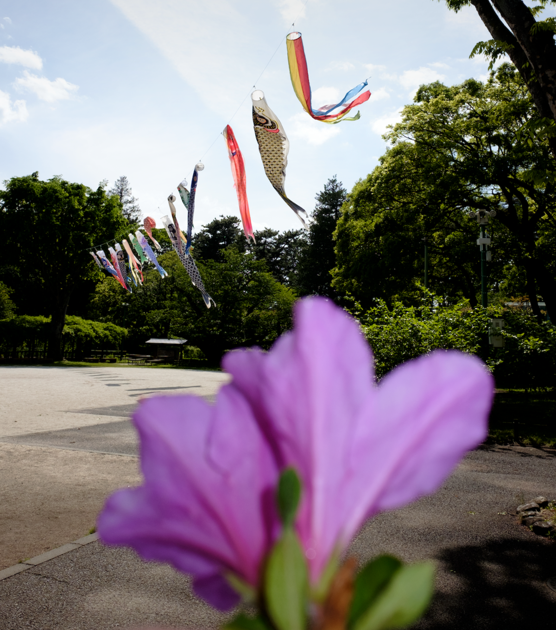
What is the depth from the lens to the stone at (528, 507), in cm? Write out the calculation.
Edge pixels: (516, 508), (539, 505)
Actual span parallel to the image plane ≈ 25.9 cm
Apparent span = √((539 − 516)² + (508 − 505)²) = 23 px
Focal length ≈ 520 px
Distance = focal length × actual span / apparent span = 520 × 25.9 / 23 = 585.6 cm
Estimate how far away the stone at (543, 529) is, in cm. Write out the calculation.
Edge pixels: (531, 528), (555, 528)
Actual span parallel to the image plane ≈ 24.7 cm
Apparent span = 555 − 531 = 24 px
Distance = focal length × actual span / apparent span = 520 × 24.7 / 24 = 535.2 cm
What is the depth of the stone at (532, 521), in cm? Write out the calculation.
Edge pixels: (522, 524), (542, 516)
Actual span parallel to the image plane ≈ 21.9 cm
Apparent span = √((542 − 522)² + (524 − 516)²) = 22 px
Distance = focal length × actual span / apparent span = 520 × 21.9 / 22 = 517.6 cm
